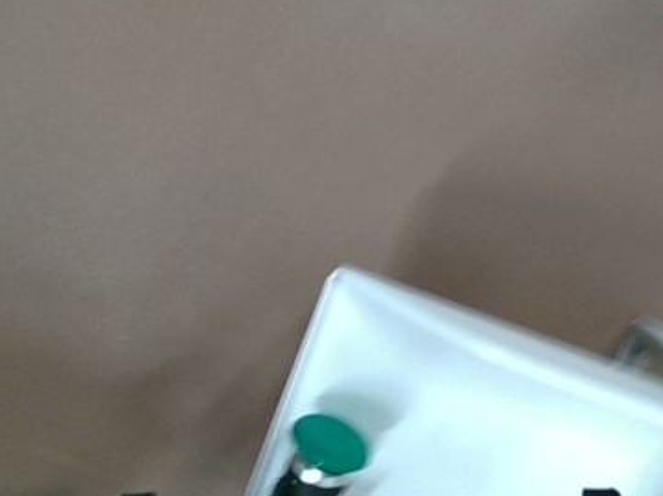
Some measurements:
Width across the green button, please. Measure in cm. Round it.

3 centimetres

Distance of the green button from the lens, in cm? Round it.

34 centimetres

